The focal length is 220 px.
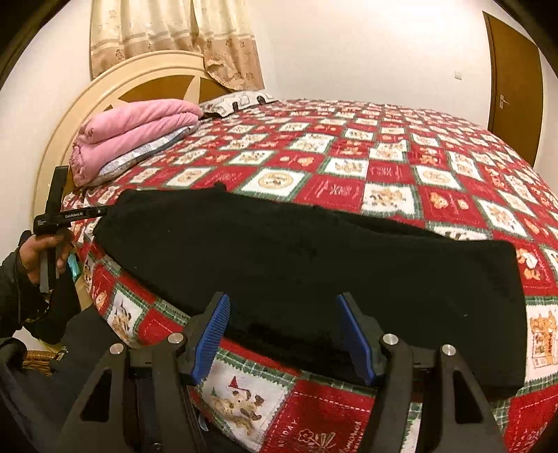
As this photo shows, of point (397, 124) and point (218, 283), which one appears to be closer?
point (218, 283)

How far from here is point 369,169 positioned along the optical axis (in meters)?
0.34

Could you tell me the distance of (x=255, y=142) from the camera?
0.50 meters

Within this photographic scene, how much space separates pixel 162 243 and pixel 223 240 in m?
0.09

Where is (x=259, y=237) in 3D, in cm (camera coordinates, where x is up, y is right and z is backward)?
(0.2, -2.1, -21.3)

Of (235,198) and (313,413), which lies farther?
(235,198)

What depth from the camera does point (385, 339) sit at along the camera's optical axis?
0.07 metres

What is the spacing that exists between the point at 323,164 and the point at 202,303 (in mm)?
302

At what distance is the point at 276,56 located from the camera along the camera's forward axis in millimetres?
1695

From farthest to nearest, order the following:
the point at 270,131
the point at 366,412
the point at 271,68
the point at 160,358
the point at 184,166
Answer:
the point at 271,68 → the point at 270,131 → the point at 184,166 → the point at 366,412 → the point at 160,358

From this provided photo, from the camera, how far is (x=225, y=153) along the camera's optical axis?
0.47 m

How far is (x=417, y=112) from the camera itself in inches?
34.98

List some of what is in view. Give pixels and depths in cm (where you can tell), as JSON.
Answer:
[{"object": "brown door", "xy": [516, 80]}, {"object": "folded pink blanket", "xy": [134, 132], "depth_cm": 54.6}, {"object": "round headboard", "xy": [140, 84], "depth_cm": 72.9}]

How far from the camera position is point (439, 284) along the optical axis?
0.14m

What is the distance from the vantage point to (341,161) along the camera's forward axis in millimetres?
369

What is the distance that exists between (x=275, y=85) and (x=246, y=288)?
2495 mm

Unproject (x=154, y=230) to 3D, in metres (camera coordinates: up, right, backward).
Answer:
(0.014, -0.176, -0.260)

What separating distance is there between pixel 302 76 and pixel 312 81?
12.6 cm
